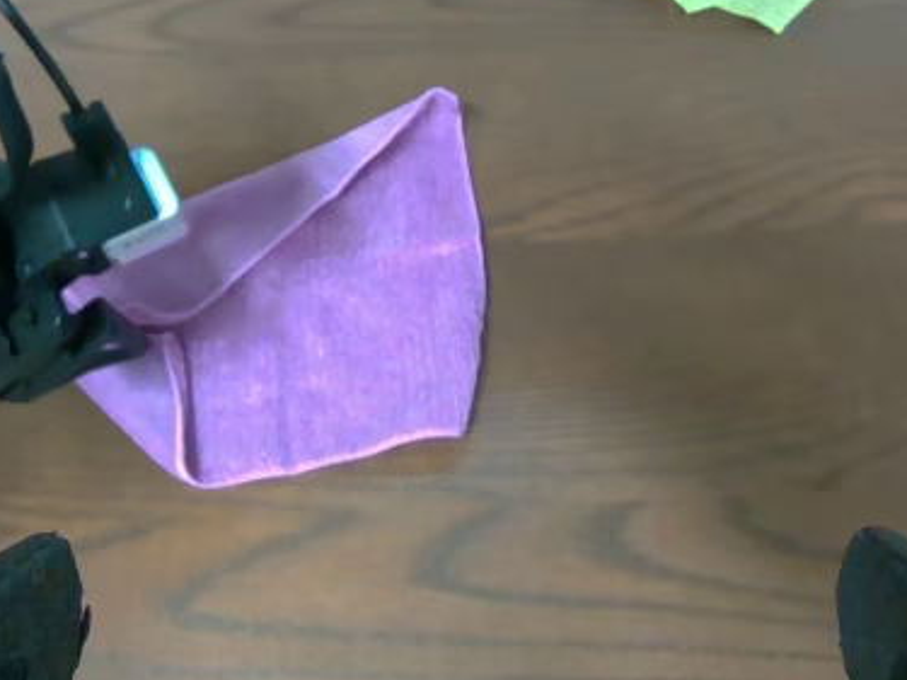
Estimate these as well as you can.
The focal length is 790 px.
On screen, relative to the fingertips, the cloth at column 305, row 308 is higher.
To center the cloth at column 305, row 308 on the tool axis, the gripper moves 95 mm left and 144 mm down.
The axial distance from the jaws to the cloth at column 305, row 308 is 390 mm.
